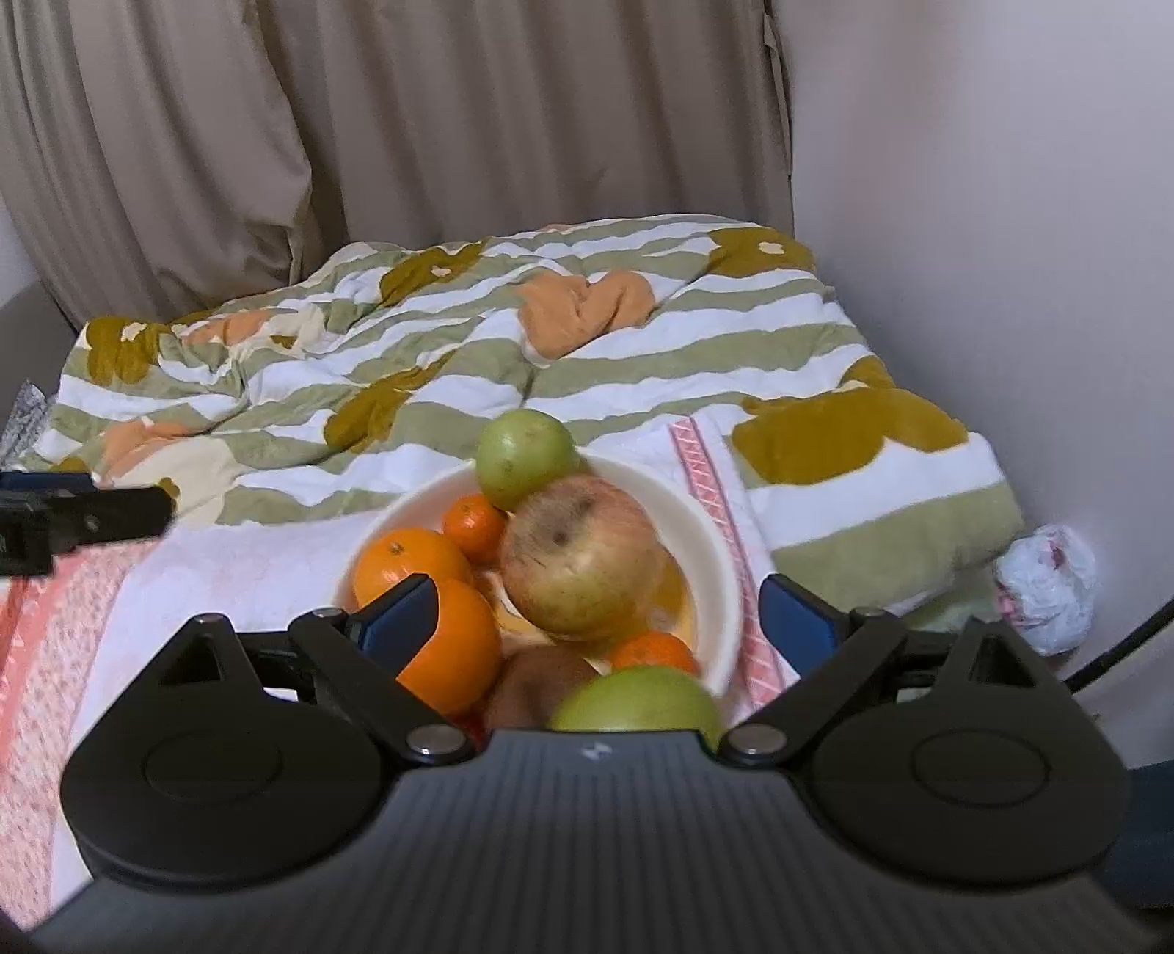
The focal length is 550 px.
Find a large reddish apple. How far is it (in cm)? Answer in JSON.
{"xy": [580, 562], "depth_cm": 21.5}
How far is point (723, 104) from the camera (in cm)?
111.0
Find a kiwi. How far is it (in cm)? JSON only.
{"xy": [540, 683], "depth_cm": 19.8}
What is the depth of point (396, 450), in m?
0.605
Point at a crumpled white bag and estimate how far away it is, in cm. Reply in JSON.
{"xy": [1046, 588], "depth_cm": 46.6}
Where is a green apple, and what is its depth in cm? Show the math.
Position in the image: (525, 448)
Endpoints: (477, 481), (565, 427)
Apparent size = sqrt((565 - 477)^2 + (481 - 427)^2) = 103 px
Actual size: about 5.3 cm
Depth = focal length * actual size / apparent size = 550 * 5.3 / 103 = 28.3 cm
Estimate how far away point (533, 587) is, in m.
0.219
